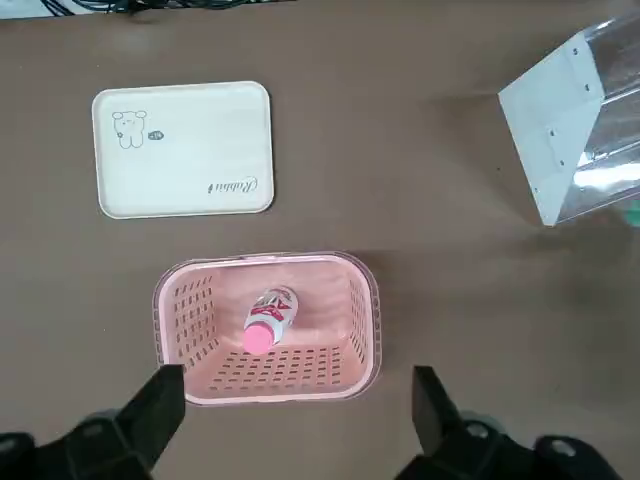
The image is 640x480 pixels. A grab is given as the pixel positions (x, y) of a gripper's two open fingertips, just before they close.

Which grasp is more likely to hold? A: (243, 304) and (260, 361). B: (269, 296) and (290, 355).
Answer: A

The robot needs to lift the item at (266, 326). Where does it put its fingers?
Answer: [[233, 330], [292, 327]]

